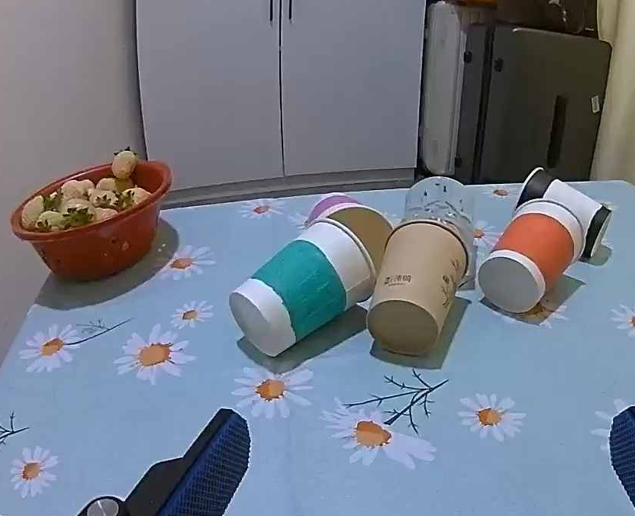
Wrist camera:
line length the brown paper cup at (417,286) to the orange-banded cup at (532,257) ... 0.102 metres
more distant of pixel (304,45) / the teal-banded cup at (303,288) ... pixel (304,45)
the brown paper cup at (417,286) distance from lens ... 0.308 metres
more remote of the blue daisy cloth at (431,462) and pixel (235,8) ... pixel (235,8)
